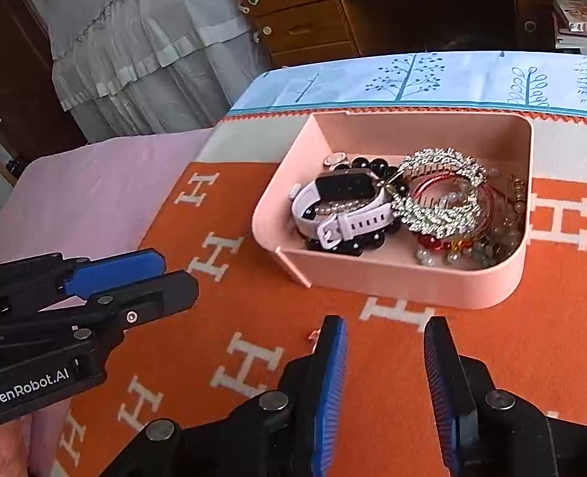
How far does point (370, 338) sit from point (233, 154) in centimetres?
26.9

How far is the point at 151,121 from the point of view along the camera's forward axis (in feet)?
5.194

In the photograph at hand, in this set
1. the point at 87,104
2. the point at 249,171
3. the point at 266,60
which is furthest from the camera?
the point at 87,104

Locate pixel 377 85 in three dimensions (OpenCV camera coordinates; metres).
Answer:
(0.085, -0.166, 0.379)

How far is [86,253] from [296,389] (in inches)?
30.86

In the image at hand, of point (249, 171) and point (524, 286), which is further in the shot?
point (249, 171)

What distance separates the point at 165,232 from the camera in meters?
0.389

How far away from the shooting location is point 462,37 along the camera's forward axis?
1089 millimetres

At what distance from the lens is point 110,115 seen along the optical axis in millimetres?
1770

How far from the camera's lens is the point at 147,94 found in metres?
1.496

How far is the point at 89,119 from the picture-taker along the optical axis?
77.11 inches

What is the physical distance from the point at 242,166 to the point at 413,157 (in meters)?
0.197

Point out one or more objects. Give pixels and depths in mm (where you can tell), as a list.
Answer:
- white-strapped watch (349, 206)
- silver rhinestone hair comb (440, 188): 235 mm
- pink tray (516, 133): 219 mm

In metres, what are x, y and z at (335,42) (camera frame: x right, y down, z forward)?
(0.107, -0.622, 1.086)

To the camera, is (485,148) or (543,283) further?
(485,148)

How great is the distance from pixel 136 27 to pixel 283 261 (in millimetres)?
1460

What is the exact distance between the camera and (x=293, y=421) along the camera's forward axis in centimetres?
7.8

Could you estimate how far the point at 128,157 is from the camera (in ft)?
2.903
